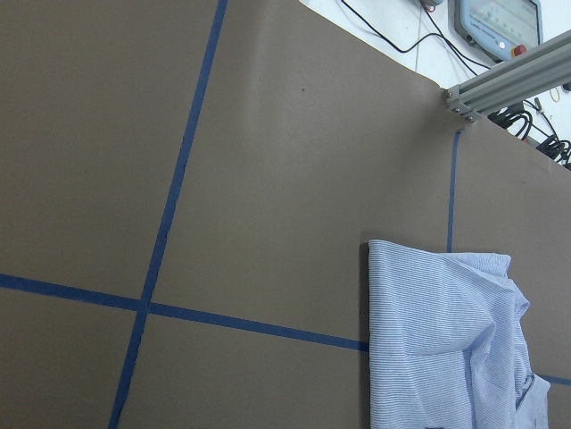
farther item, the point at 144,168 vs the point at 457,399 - the point at 457,399
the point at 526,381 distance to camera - 24.6 in
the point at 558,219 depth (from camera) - 30.0 in
